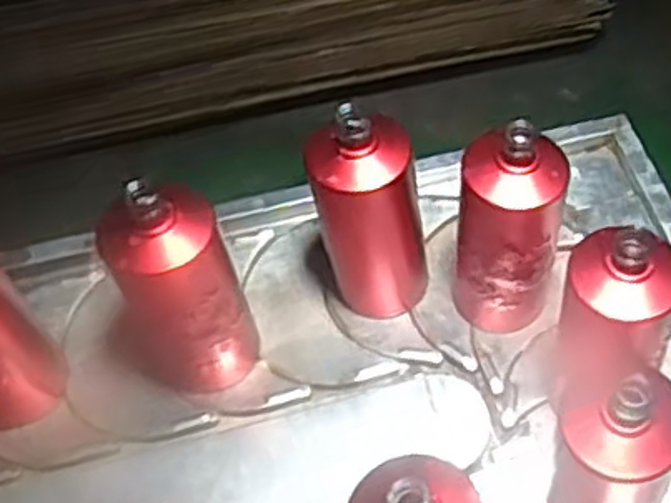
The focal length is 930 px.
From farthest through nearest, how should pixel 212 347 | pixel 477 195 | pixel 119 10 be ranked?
1. pixel 119 10
2. pixel 212 347
3. pixel 477 195

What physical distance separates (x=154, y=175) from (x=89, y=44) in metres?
0.29

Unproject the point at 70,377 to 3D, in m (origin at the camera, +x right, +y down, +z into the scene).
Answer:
(-0.217, 0.105, 0.844)

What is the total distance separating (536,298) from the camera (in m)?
0.79

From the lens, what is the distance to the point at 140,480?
29.85 inches

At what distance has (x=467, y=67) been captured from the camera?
73.08 inches

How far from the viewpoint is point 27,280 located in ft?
2.92

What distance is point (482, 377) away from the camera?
0.78 m

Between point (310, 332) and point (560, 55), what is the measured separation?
1.25 meters

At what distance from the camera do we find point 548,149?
688 mm

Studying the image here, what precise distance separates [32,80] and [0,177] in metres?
0.18

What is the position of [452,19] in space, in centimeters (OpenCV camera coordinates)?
(22.5, -44.6, 176.5)

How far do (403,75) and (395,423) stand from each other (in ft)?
3.83

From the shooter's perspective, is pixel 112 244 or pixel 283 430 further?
pixel 283 430

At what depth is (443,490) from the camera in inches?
22.19

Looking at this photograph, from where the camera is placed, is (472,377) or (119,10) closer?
(472,377)

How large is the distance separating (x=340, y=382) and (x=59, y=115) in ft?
3.86

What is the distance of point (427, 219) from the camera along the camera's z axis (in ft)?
2.87

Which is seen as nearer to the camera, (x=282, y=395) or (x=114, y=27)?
(x=282, y=395)

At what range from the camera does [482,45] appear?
1.82m

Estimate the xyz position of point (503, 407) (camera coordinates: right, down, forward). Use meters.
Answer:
(0.141, 0.130, 0.768)

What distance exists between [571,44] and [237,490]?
4.544ft

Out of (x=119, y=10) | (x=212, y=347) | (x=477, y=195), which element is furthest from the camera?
(x=119, y=10)
